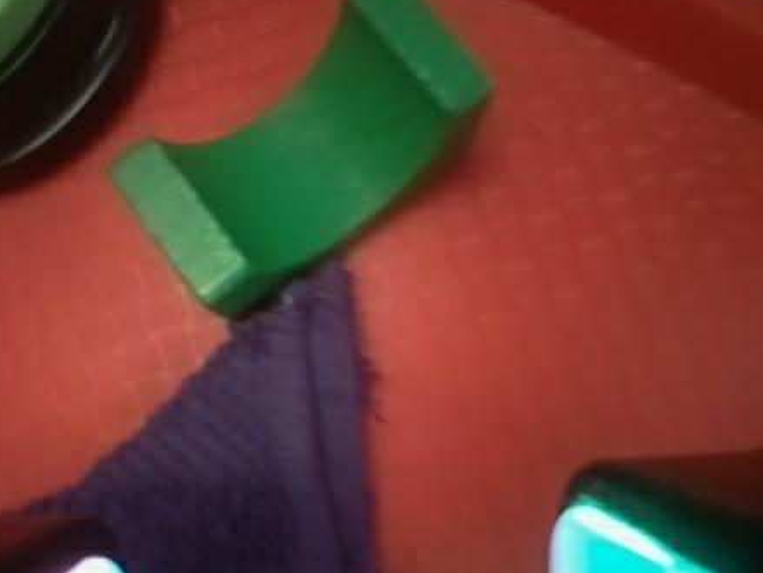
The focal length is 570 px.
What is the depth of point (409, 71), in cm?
9.3
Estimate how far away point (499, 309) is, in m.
0.118
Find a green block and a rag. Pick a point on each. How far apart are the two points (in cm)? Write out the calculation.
Green block: pixel (314, 141), depth: about 10.9 cm
Rag: pixel (263, 520), depth: about 10.4 cm
Offset in the image plane: about 7.2 cm
Depth offset = 10.9 - 10.4 = 0.5 cm
Distance = sqrt(offset in the image plane^2 + depth offset^2) = sqrt(7.2^2 + 0.5^2) = 7.2 cm
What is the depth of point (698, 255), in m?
0.117
